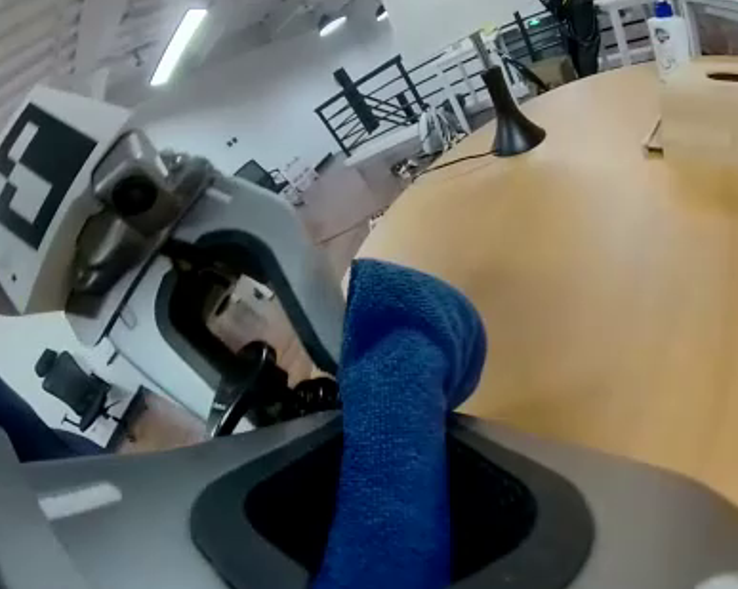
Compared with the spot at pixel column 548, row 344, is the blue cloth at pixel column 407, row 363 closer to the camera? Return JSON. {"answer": true}
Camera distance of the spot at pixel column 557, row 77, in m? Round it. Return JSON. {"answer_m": 1.78}
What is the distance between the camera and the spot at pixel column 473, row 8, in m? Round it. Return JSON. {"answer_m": 0.23}
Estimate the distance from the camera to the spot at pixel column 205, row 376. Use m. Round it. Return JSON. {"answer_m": 0.11}
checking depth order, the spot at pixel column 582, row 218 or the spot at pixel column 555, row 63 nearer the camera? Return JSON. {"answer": "spot at pixel column 582, row 218"}
